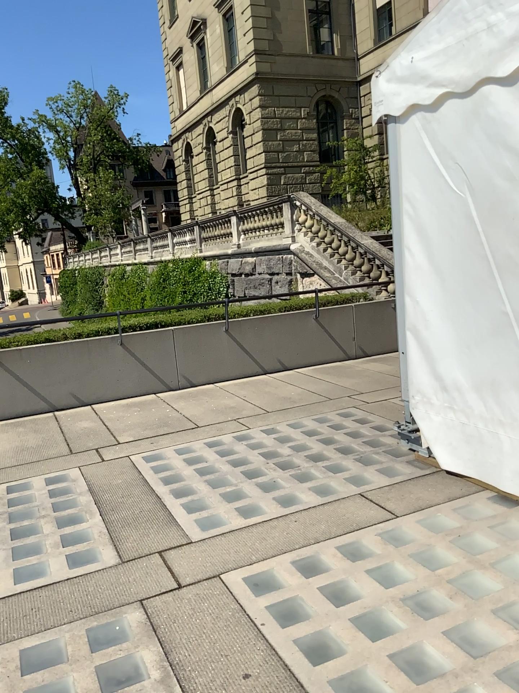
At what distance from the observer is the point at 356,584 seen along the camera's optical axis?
266 cm

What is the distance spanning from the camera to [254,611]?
8.35 ft

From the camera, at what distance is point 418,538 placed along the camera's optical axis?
306 cm

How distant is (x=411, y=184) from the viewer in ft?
12.6

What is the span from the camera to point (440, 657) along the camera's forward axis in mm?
2172

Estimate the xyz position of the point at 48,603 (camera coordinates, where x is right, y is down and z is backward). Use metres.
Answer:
(-0.99, 1.25, -2.71)

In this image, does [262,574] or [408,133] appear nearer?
[262,574]

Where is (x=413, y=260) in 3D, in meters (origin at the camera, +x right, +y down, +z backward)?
(1.07, -0.54, -3.93)

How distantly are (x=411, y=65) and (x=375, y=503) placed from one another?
276cm

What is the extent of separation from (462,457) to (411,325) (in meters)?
0.94

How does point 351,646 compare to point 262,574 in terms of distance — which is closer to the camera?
point 351,646

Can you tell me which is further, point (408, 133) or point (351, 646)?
point (408, 133)

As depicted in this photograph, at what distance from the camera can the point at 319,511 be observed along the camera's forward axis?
349 cm

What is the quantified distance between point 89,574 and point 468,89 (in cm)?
338

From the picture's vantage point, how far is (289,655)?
7.37ft

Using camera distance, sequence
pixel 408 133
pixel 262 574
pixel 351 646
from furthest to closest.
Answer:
pixel 408 133 → pixel 262 574 → pixel 351 646

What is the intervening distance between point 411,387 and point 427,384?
144mm

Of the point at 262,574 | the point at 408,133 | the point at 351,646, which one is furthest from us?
the point at 408,133

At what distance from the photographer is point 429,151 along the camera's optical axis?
3609 millimetres

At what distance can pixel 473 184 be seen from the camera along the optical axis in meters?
3.33

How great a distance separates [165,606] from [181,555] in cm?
47

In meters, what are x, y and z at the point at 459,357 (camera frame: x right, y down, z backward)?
(1.29, 0.12, -3.67)

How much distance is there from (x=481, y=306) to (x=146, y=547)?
2406 millimetres
